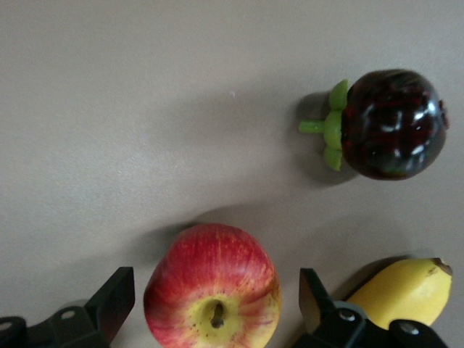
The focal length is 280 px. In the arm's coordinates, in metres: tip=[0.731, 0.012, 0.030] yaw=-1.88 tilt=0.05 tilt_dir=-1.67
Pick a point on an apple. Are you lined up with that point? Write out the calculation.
Apple: at (212, 296)
Where the gripper would land: (216, 283)
Error right in the image ≈ -0.001 m
Error up in the image ≈ 0.008 m (measured in the arm's xy plane; from this camera angle, the point appears below the landing spot)
Image right, in the arm's axes = (cos(yaw), sin(yaw)) = (cos(-1.88), sin(-1.88)) = (-0.304, -0.953)
Image up, in the arm's axes = (-sin(yaw), cos(yaw)) = (0.953, -0.304)
Move = error right · image right + error up · image up = -0.001 · (-0.304, -0.953) + 0.008 · (0.953, -0.304) = (0.008, -0.001) m
Target = tip + move = (0.731, 0.012) + (0.008, -0.001) = (0.739, 0.011) m
Distance to move = √(0.008² + (-0.001)²) = 0.008 m
Lined up (within 0.02 m)? 0.008 < 0.02, so yes
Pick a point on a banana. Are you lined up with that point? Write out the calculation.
Banana: at (411, 289)
Where the gripper would land: (216, 283)
Error right in the image ≈ 0.122 m
Error up in the image ≈ -0.011 m
Image right, in the arm's axes = (cos(yaw), sin(yaw)) = (cos(-1.88), sin(-1.88)) = (-0.304, -0.953)
Image up, in the arm's axes = (-sin(yaw), cos(yaw)) = (0.953, -0.304)
Move = error right · image right + error up · image up = 0.122 · (-0.304, -0.953) + (-0.011) · (0.953, -0.304) = (-0.048, -0.113) m
Target = tip + move = (0.731, 0.012) + (-0.048, -0.113) = (0.683, -0.101) m
Distance to move = √((-0.048)² + (-0.113)²) = 0.123 m
Lined up (within 0.02 m)? 0.123 ≥ 0.02, so no
